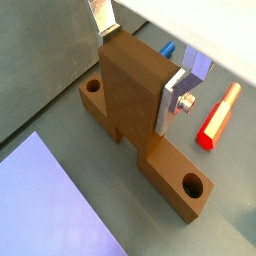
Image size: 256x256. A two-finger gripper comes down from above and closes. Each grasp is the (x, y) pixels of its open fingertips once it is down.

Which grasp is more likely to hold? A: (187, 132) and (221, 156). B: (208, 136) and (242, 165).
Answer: A

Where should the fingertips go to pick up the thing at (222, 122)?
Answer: [[197, 116], [229, 140]]

